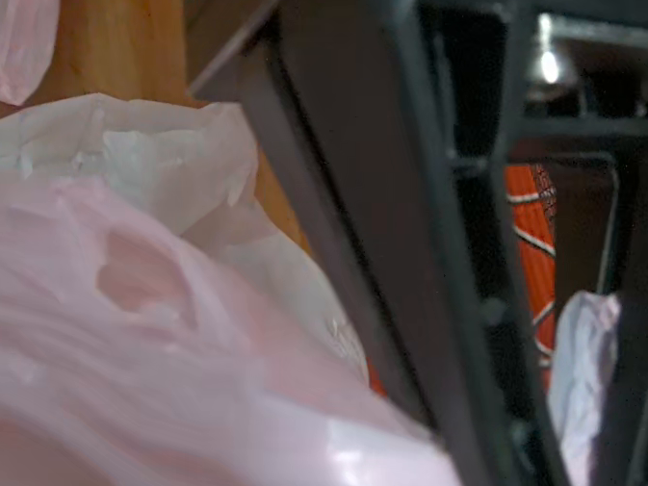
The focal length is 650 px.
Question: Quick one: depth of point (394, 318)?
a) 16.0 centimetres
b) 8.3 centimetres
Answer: b) 8.3 centimetres

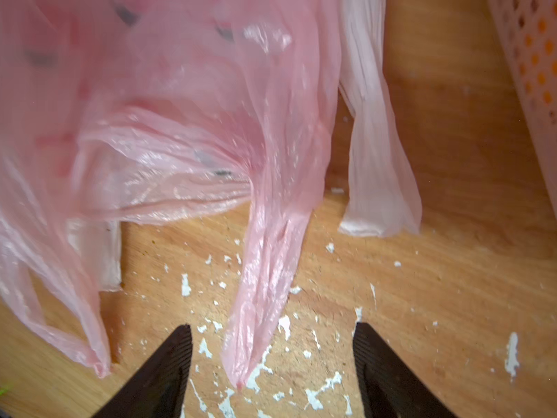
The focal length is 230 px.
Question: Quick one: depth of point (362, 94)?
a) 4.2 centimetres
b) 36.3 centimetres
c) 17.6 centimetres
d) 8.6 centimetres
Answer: c) 17.6 centimetres

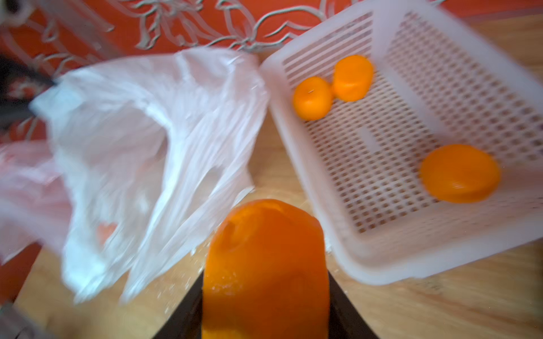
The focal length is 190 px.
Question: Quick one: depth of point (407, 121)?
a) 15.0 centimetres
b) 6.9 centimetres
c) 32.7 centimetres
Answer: c) 32.7 centimetres

